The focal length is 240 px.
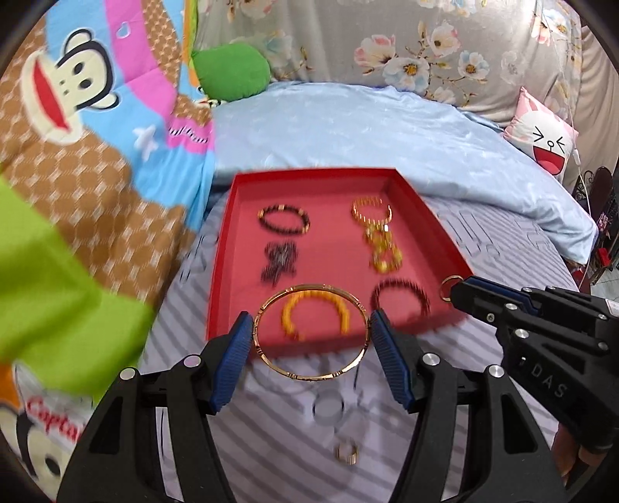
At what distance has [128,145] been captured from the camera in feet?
0.75

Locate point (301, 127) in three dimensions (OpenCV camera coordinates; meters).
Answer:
(-0.016, -0.270, 0.470)

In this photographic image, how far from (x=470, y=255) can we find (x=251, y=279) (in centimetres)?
28.7

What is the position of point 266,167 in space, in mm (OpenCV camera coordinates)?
(-65, -129, 345)

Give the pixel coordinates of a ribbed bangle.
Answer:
(372, 211)

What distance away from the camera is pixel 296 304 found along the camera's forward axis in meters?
0.23

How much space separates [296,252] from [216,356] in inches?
7.86

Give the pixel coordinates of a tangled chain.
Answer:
(279, 261)

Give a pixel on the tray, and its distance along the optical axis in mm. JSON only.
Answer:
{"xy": [421, 216], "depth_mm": 276}

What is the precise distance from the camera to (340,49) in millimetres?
726

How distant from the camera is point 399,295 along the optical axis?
0.769ft

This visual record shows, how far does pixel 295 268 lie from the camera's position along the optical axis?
25.9 centimetres

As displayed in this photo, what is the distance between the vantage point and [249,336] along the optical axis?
0.11 meters

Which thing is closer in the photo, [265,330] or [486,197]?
[265,330]

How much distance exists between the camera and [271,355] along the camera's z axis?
177mm

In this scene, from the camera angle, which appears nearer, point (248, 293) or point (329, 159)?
point (248, 293)

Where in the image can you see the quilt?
(96,174)

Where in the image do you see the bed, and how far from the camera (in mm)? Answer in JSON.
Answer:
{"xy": [503, 247], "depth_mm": 287}

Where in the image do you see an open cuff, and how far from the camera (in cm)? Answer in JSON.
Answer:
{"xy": [315, 311], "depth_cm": 22.2}

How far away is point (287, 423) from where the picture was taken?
0.496 feet

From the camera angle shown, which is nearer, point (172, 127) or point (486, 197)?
point (486, 197)

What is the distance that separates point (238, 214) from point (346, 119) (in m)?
0.40

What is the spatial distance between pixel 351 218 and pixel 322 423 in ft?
0.82
